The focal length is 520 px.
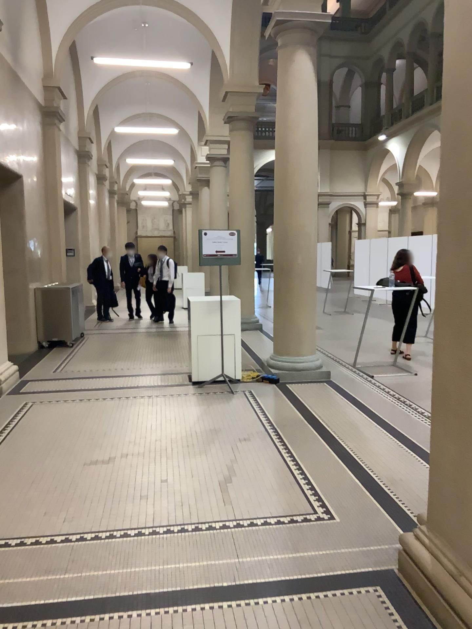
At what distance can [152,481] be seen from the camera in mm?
3523

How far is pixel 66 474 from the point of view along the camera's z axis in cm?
364

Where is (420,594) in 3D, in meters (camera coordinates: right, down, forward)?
(0.82, 1.27, 2.31)

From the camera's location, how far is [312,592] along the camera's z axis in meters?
2.41

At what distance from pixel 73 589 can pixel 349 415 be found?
3049mm

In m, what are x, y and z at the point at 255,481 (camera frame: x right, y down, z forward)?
(0.14, 1.17, 3.52)

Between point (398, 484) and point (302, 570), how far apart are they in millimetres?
1184

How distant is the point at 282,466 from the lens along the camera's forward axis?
376cm

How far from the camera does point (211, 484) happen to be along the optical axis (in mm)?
3484

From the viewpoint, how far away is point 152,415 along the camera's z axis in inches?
195

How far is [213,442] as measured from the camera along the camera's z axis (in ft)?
14.0

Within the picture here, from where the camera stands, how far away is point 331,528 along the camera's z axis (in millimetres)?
2916

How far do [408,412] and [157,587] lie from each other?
124 inches

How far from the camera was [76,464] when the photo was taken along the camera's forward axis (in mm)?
3807

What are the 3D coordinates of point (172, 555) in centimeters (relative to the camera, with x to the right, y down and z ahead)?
(-32, 127, 268)
